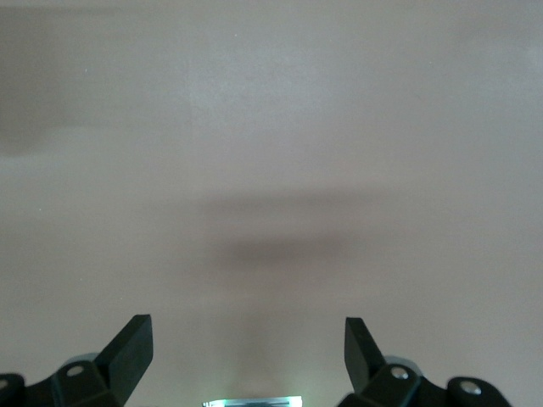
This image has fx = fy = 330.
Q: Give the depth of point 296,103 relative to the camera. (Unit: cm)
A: around 53.3 cm
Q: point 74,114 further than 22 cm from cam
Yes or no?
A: yes
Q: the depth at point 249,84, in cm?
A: around 52.5 cm
